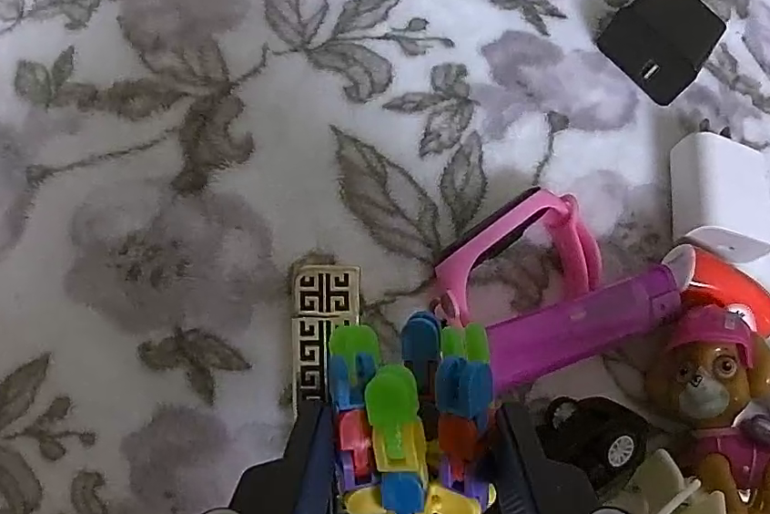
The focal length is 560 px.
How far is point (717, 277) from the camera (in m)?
0.175
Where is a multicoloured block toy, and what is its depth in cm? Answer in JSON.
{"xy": [411, 424], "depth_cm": 10.8}
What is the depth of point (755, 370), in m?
0.156
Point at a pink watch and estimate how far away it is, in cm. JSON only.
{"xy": [579, 251], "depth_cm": 18.1}
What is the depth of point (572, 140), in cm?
20.7
